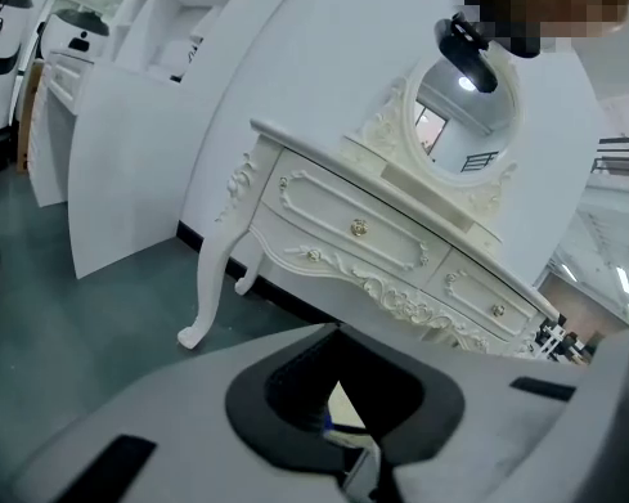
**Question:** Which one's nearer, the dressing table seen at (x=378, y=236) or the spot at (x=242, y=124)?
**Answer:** dressing table seen at (x=378, y=236)

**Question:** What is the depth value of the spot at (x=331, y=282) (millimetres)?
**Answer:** 916

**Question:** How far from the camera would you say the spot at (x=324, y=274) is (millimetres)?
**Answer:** 408

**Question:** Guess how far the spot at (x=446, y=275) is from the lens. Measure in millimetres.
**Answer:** 369

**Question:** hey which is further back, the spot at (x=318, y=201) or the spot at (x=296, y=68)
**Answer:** spot at (x=296, y=68)

